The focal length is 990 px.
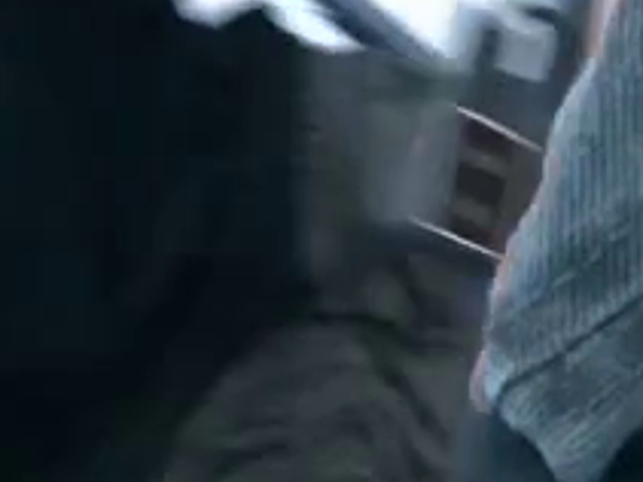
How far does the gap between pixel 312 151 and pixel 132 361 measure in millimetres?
196

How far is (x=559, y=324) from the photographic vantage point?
92 millimetres

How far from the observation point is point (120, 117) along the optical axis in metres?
0.713

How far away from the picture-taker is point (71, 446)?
740 millimetres

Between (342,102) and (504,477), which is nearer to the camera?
(504,477)

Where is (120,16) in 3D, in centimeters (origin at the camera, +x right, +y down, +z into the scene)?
(-13.7, -15.5, 72.4)

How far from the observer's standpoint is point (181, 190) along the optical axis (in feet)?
2.356

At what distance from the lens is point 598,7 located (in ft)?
1.167

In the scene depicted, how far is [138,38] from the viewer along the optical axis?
72.8 centimetres

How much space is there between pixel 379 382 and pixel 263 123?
0.672 feet

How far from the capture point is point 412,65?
2.409ft

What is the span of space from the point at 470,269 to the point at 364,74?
0.417 m

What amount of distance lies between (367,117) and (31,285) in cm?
25.1

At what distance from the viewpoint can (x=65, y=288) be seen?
0.686 metres

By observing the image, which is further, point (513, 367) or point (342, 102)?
point (342, 102)

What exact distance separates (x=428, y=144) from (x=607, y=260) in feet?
0.751

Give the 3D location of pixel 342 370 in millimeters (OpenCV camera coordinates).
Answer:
(17, 91, 690)

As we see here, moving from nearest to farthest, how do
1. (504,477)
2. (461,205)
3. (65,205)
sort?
(504,477), (461,205), (65,205)

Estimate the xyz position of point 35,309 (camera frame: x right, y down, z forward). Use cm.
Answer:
(-18.5, 4.7, 67.5)

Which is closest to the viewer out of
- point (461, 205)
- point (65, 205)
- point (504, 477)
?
point (504, 477)

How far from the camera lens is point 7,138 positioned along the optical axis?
669mm

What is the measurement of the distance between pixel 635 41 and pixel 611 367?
31 mm

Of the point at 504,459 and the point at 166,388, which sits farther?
the point at 166,388
